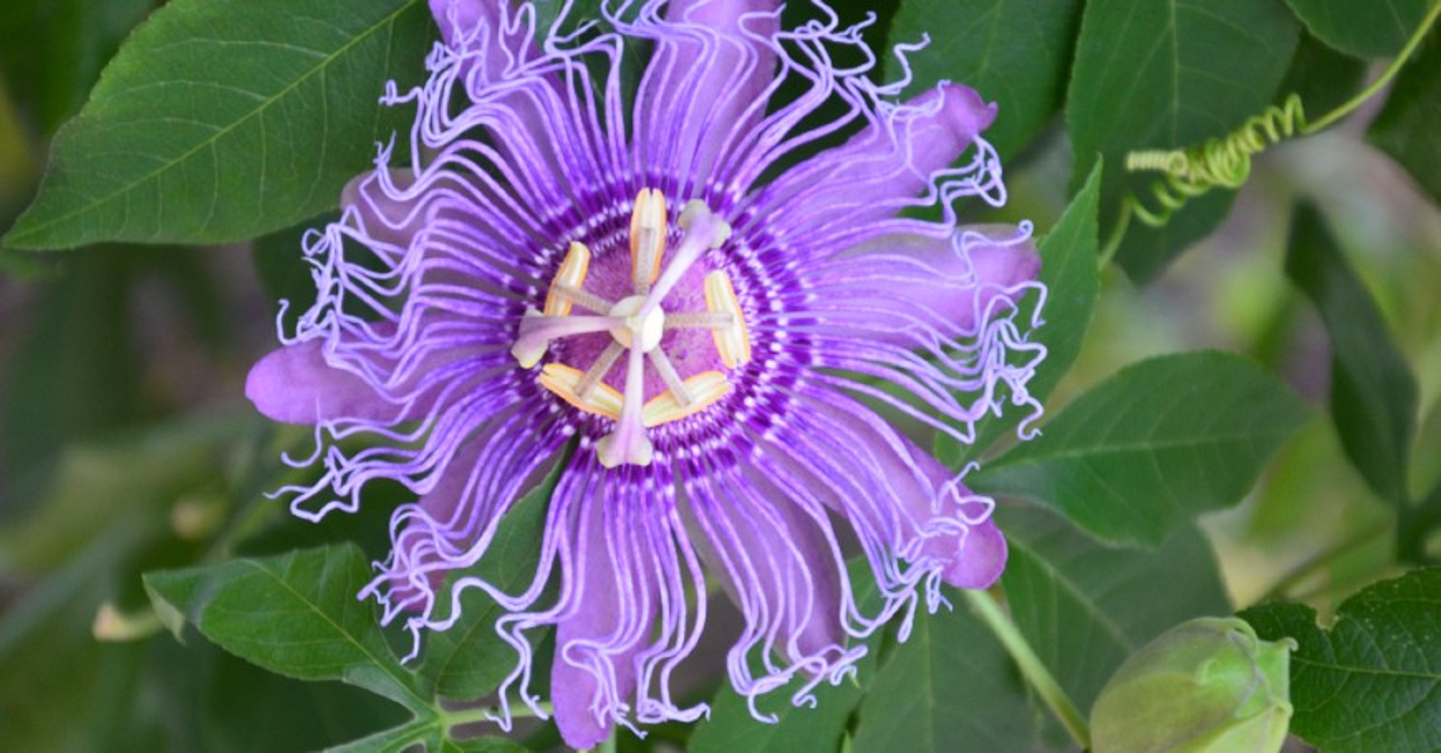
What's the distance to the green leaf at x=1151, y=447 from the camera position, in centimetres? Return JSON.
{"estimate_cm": 23}
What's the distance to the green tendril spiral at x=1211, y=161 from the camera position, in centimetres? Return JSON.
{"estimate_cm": 23}
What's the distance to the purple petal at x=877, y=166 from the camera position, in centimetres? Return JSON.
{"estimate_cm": 21}
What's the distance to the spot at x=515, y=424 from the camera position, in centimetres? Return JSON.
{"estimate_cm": 21}
